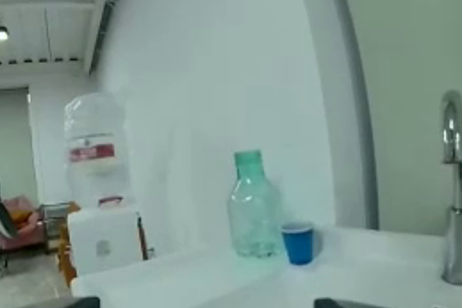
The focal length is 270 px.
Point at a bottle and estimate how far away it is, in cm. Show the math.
Pixel: (252, 205)
Endpoints: (229, 204), (280, 204)
Apparent size = 280 - 229 = 51 px
Actual size ≈ 11.6 cm
Depth = focal length · actual size / apparent size = 270 · 11.6 / 51 = 61.4 cm
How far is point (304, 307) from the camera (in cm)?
35.1
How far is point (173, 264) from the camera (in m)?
0.576
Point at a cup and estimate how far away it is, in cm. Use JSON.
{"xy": [297, 243], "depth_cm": 50.4}
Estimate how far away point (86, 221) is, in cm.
102.4
